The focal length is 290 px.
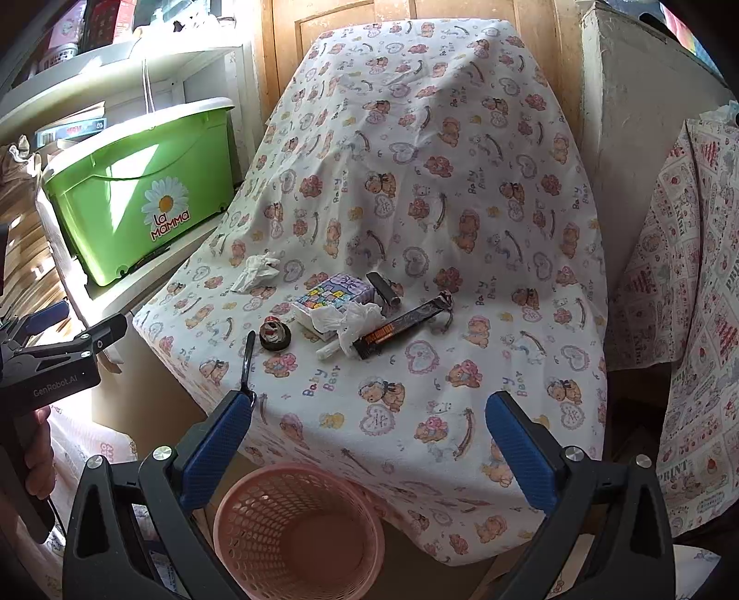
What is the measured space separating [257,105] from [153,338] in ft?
1.789

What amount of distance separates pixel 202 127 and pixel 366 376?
587 millimetres

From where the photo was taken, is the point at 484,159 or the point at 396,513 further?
the point at 396,513

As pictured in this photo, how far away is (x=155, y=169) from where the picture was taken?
0.373 m

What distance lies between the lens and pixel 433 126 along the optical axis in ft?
0.932

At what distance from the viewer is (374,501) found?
343 mm

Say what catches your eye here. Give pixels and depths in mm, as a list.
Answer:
- crumpled white paper tissue (257, 273): 354 mm
- pink basket (300, 530): 441 mm
- bear-printed cloth (415, 221): 305 mm

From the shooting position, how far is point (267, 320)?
0.275 m

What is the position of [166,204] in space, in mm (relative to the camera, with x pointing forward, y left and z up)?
(429, 404, 212)

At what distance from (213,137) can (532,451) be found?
2.290 ft

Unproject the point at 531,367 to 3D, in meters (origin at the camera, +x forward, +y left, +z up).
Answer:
(0.229, -0.151, -0.052)

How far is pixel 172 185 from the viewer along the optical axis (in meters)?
0.425

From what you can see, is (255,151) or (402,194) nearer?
(402,194)

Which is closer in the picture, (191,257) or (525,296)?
(525,296)

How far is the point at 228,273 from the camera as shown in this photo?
15.34 inches

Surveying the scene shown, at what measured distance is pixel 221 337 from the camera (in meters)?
0.287

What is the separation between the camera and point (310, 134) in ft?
1.195

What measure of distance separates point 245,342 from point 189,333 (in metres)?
0.086
